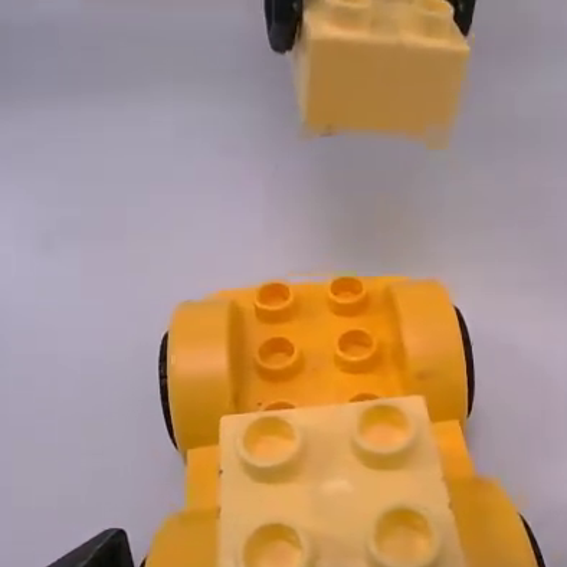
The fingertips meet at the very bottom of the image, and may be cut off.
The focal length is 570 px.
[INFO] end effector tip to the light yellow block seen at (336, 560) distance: 2.6 cm
